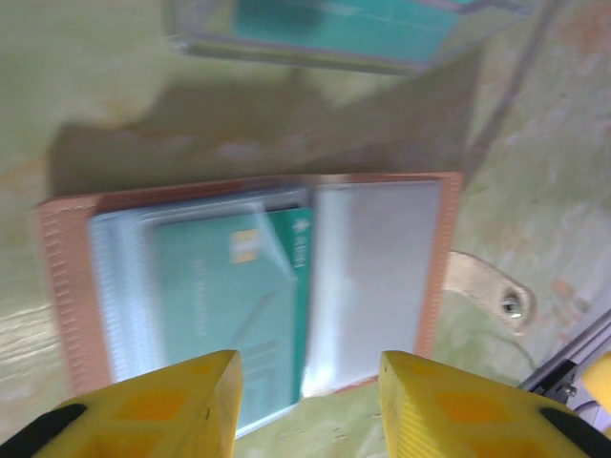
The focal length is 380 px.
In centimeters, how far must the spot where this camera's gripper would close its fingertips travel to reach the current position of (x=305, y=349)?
6.2

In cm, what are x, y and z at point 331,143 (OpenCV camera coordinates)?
(1.0, -3.3, 14.7)

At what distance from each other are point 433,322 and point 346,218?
9.2cm

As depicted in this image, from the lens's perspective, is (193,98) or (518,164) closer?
(193,98)

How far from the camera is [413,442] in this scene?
0.070 metres

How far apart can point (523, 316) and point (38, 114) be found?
181 millimetres

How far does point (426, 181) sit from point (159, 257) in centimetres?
11.2

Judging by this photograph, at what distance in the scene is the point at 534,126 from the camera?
234 mm

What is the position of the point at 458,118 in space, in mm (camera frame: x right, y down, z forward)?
(77, -55, 188)

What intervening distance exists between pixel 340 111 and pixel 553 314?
340mm

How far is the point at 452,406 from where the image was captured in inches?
2.71

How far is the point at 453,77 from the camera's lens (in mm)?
177

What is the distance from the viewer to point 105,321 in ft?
0.355

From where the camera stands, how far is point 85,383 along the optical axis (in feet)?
0.370

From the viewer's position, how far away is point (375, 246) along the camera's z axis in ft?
0.524

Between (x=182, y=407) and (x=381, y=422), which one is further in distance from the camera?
(x=381, y=422)

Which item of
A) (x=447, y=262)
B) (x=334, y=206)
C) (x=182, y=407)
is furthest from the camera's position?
(x=447, y=262)

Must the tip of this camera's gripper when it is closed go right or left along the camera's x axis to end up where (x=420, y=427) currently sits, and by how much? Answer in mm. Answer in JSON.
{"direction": "right", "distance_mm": 19}

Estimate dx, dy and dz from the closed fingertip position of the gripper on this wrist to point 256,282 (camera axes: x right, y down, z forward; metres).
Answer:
(-0.018, -0.011, 0.033)

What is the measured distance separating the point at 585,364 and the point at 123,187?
0.594m

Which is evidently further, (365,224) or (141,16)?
(365,224)

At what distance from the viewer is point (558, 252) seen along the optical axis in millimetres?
322

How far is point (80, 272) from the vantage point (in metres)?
0.102

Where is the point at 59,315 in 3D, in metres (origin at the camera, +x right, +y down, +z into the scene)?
(-0.069, 0.024, 0.104)

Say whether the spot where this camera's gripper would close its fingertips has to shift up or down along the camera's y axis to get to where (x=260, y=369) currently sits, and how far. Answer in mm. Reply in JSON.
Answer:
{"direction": "down", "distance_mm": 24}

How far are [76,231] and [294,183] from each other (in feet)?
0.234

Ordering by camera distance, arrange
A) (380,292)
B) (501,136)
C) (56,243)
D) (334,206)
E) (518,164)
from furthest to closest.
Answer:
(518,164)
(501,136)
(380,292)
(334,206)
(56,243)
